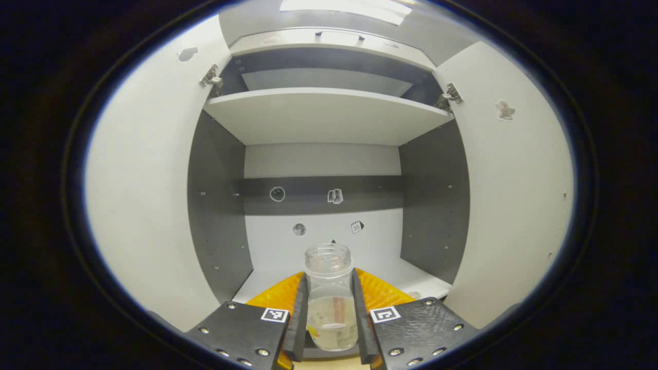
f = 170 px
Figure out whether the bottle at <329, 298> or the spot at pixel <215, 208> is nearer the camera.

bottle at <329, 298>

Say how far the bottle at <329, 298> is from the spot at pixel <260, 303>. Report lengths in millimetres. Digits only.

51

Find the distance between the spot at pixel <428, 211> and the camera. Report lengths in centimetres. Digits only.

39.1

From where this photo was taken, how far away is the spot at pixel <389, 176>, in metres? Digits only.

0.525

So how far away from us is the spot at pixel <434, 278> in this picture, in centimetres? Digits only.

32.2

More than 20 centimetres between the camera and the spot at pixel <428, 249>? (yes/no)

yes

